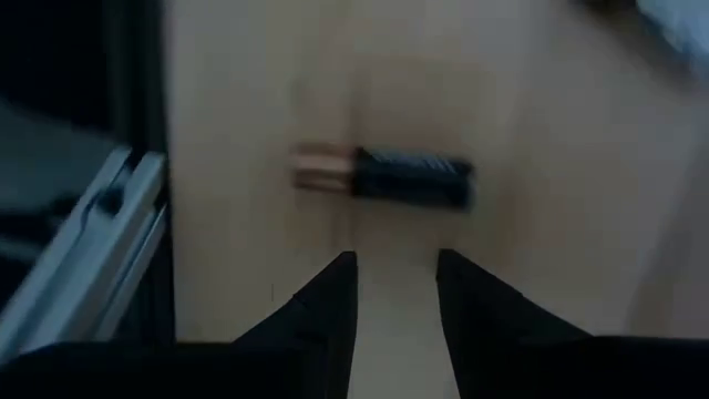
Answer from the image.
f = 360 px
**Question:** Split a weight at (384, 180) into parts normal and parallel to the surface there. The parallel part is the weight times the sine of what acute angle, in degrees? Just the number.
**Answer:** 7

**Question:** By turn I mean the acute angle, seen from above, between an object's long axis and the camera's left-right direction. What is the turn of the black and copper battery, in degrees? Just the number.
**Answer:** 4

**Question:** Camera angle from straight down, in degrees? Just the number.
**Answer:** 18

